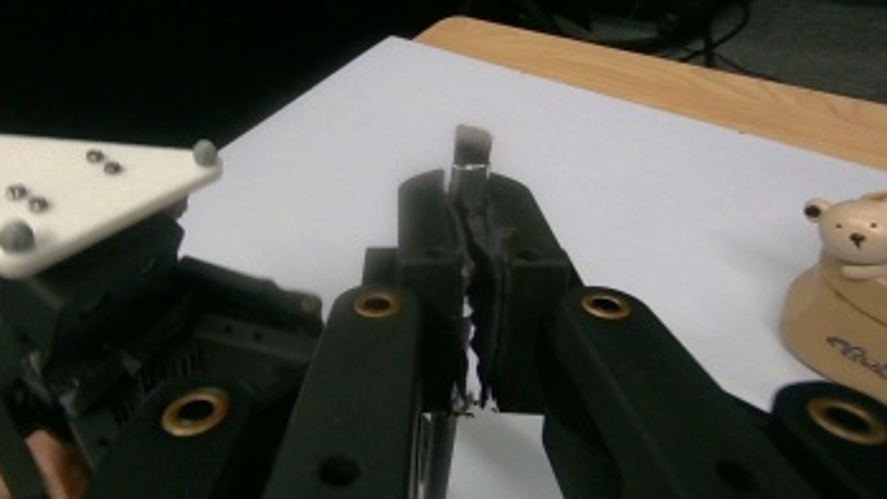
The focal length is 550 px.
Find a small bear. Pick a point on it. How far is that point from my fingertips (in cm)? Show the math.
Where the fingertips would meet: pixel (448, 226), depth ≈ 11.2 cm
Small bear: pixel (865, 226), depth ≈ 20.8 cm
Ahead = object depth - fingertip depth = 20.8 - 11.2 = 9.6 cm
Right of the fingertips ≈ 16.6 cm
Down from the fingertips ≈ 0.6 cm
Straight-line distance = √(ahead² + right² + down²) = √(9.6² + 16.6² + 0.6²) = 19.2 cm
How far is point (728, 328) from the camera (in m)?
0.296
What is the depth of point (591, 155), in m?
0.422
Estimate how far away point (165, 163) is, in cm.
15.7
